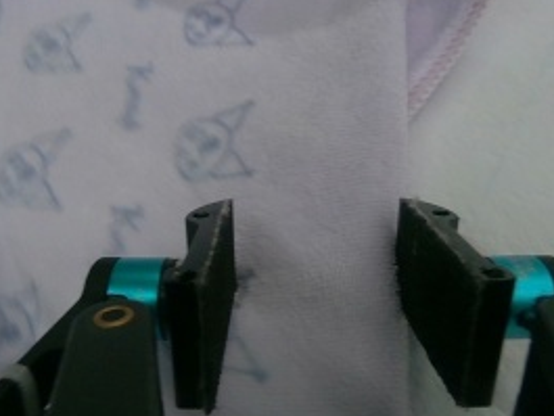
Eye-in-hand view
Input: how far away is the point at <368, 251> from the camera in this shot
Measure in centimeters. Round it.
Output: about 10 cm
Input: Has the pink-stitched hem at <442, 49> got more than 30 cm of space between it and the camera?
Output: no
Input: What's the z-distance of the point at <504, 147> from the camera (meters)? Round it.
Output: about 0.12 m
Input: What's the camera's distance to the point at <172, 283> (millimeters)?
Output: about 70 mm
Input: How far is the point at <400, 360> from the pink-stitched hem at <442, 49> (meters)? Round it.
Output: about 0.09 m
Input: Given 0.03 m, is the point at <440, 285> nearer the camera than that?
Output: no
